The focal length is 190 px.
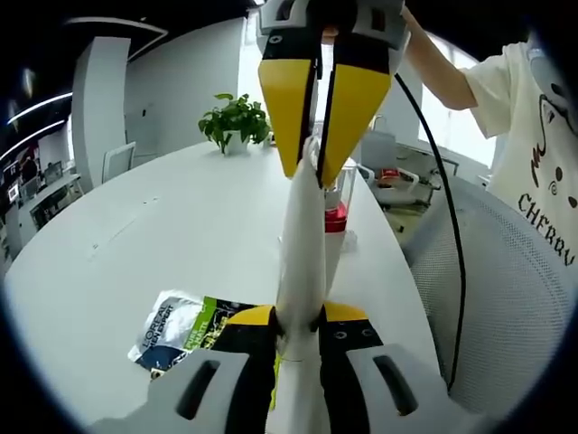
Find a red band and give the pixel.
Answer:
(335,212)

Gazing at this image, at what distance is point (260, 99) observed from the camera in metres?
2.081

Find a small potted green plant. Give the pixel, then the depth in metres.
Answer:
[236, 117], 0.790 metres

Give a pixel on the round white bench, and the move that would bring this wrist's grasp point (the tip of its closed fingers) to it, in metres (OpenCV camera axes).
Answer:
(135,244), offset (-0.290, 0.002, 0.139)

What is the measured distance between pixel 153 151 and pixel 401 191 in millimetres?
3470

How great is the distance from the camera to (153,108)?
2019 mm

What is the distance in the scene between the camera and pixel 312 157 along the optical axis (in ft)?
0.211

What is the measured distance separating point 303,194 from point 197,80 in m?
2.917

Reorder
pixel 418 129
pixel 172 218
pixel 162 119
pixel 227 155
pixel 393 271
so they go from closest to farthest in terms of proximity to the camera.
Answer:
1. pixel 393 271
2. pixel 172 218
3. pixel 227 155
4. pixel 418 129
5. pixel 162 119

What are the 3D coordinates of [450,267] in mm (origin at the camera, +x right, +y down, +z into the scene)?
(228, 74, 201)

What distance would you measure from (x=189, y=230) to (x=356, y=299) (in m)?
0.304

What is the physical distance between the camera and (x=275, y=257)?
27.9cm

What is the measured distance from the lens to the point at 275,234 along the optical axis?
0.329m

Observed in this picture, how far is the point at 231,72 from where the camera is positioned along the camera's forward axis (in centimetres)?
186.0

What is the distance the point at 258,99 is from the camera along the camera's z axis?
2.076 m

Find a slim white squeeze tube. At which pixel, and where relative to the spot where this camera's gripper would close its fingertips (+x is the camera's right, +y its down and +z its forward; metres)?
(301, 244), offset (0.005, -0.040, -0.056)

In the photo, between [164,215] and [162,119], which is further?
[162,119]

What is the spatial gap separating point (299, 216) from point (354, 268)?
229mm

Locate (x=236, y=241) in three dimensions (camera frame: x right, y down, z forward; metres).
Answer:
(-0.094, 0.042, 0.303)

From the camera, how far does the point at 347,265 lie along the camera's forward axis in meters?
0.268

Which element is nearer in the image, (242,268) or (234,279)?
(234,279)
